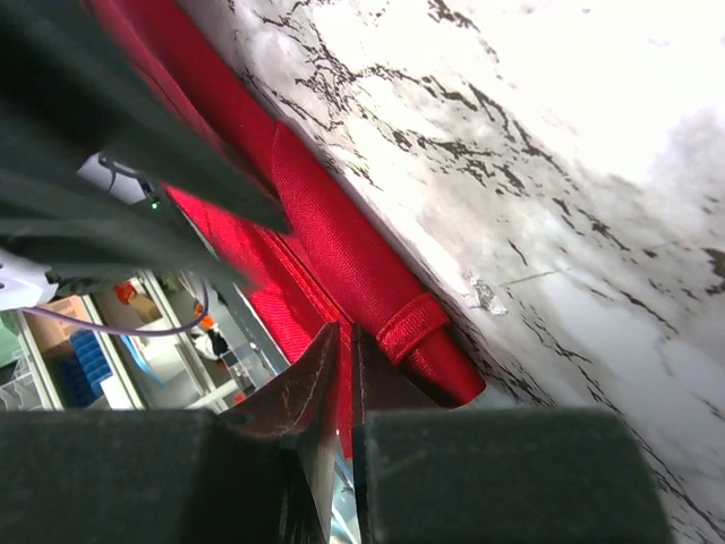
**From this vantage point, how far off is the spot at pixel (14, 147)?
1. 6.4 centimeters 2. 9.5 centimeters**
2

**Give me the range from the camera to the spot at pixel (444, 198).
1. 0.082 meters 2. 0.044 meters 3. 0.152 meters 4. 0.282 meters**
1

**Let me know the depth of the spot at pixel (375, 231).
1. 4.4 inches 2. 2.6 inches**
1

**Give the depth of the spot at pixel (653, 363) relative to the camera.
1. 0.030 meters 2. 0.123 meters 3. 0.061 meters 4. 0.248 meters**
3

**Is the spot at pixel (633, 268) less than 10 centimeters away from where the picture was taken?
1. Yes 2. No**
1

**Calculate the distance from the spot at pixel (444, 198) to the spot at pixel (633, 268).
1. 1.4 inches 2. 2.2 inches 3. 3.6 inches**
1

